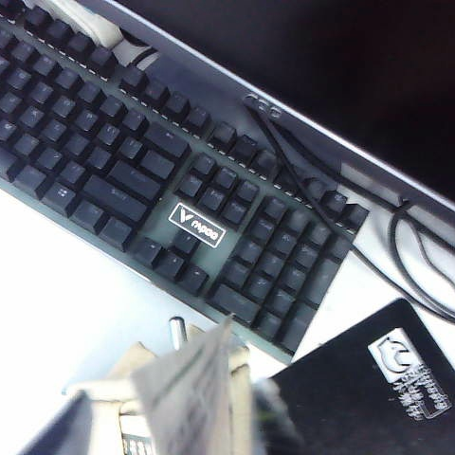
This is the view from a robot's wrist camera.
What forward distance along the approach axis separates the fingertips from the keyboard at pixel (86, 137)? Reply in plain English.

The approach depth from the fingertips to the keyboard at pixel (86, 137) is about 24.7 cm.

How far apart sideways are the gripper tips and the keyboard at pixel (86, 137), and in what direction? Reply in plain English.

Laterally, the keyboard at pixel (86, 137) lies away from the gripper tips by 9.0 cm left.

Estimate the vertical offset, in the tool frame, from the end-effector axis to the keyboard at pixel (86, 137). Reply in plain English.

For the arm to point straight at the keyboard at pixel (86, 137), its up/down shift in gripper coordinates is 3.1 cm down.

